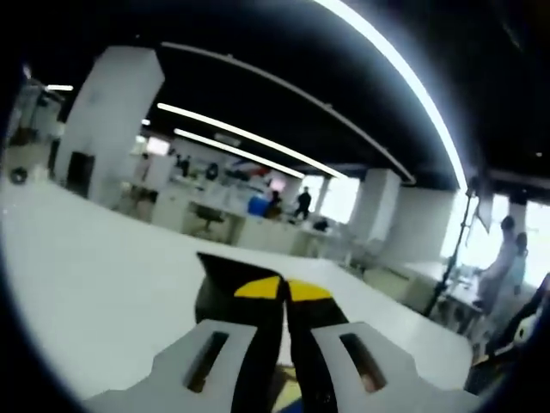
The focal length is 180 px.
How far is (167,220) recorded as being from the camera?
1868mm

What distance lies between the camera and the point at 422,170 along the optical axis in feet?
11.105

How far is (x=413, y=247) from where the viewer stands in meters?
3.884

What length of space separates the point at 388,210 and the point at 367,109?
2676 millimetres

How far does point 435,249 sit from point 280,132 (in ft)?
16.874

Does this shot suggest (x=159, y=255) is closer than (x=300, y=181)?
Yes

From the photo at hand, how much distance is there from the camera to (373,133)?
324.3cm

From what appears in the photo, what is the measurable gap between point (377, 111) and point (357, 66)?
3.313 ft

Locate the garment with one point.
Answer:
(225, 284)

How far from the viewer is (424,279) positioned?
4.845 ft

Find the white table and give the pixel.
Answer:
(94,284)

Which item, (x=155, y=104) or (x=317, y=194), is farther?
(x=317, y=194)

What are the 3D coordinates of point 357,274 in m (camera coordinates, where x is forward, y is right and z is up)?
(3.286, 1.541, -1.475)

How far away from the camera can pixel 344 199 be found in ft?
20.130

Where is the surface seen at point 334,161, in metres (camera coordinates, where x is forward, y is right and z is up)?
(5.520, 1.659, 1.264)

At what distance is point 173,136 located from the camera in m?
5.588

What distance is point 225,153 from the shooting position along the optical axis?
6.535m

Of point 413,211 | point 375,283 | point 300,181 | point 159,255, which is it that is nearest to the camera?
point 159,255

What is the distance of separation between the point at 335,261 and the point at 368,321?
1863 millimetres
